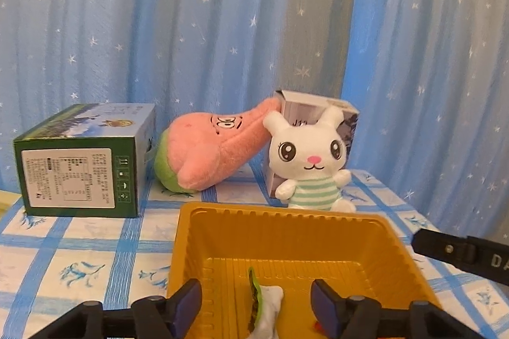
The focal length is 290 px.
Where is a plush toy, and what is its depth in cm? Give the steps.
Pixel: (307, 156)
Edge pixels: (271, 167), (346, 157)
Size in the image = √((346 - 271)² + (167 - 157)²) = 76 px
Physical size ≈ 12.1 cm
Distance from the camera = focal length × physical size / size in the image = 290 × 12.1 / 76 = 46.2 cm
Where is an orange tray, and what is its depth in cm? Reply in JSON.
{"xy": [292, 247], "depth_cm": 38.2}
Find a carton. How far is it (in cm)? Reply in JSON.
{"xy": [80, 163], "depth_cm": 36.1}
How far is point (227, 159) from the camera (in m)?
0.495
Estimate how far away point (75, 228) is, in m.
0.377
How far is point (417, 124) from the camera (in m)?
0.675
